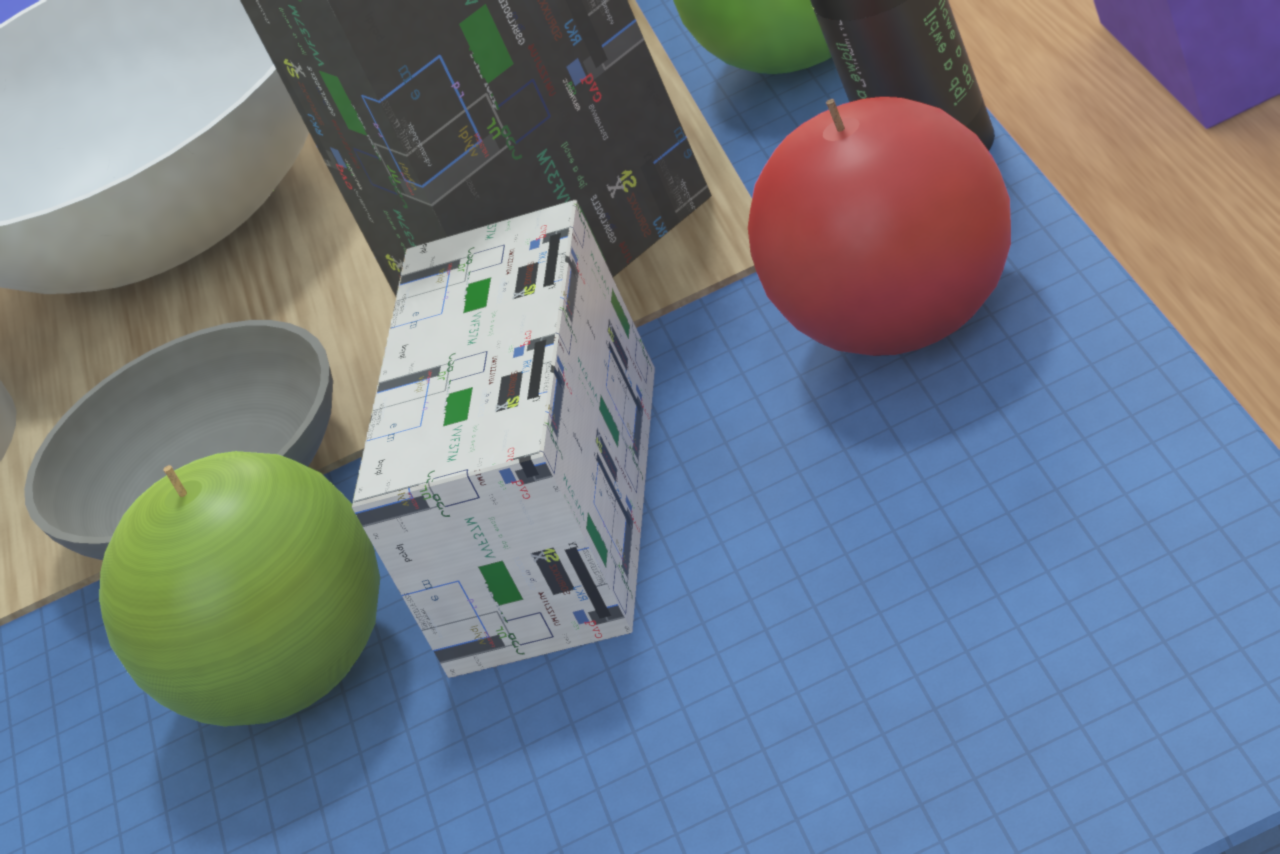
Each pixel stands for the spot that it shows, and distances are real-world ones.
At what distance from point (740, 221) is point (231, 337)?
0.592 ft

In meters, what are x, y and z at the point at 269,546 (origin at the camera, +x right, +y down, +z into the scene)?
(-0.106, 0.034, 0.806)

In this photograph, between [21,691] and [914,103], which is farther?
[21,691]

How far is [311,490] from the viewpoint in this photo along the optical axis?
82.4 centimetres

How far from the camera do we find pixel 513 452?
0.785 m

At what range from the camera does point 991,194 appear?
0.844 metres

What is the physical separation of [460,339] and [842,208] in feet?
0.393

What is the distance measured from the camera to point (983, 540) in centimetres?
79.4

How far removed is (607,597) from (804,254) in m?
0.119

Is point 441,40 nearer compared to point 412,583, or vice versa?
point 412,583

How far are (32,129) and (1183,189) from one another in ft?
4.688

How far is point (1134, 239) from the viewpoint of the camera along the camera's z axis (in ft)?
7.774

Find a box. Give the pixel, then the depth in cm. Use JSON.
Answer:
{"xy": [510, 443], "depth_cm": 78.9}

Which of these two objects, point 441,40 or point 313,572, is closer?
point 313,572

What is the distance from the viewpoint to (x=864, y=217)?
32.59 inches

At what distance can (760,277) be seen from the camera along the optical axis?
2.829ft

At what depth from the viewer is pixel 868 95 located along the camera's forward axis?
3.039 ft

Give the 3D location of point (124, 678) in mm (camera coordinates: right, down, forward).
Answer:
(-163, 80, 896)
